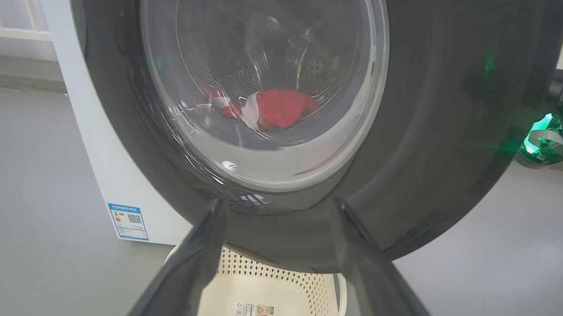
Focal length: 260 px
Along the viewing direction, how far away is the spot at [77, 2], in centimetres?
28.0cm
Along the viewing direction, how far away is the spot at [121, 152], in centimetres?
44.8cm
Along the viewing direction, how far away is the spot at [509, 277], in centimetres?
66.5cm
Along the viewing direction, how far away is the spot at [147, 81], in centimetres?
36.5cm
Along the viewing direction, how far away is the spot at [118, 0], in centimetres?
29.7cm
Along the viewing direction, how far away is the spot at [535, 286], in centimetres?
64.9cm
